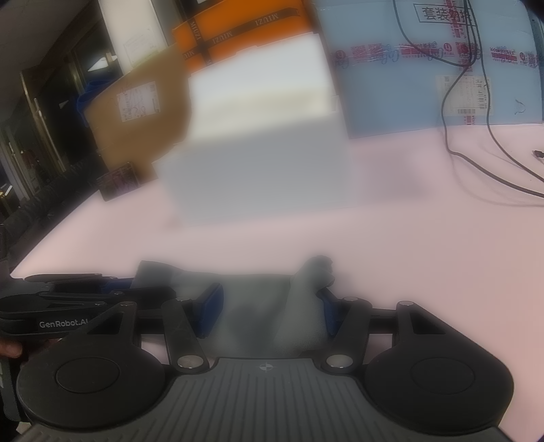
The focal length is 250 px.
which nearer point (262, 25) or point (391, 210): Point (391, 210).
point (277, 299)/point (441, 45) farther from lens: Point (441, 45).
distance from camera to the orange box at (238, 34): 30.4 centimetres.
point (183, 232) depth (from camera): 31.6 centimetres.
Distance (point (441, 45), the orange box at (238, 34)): 34.0 centimetres.
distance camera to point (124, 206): 53.8 centimetres.
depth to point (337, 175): 22.8 centimetres.
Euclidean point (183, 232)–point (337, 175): 20.1 centimetres.
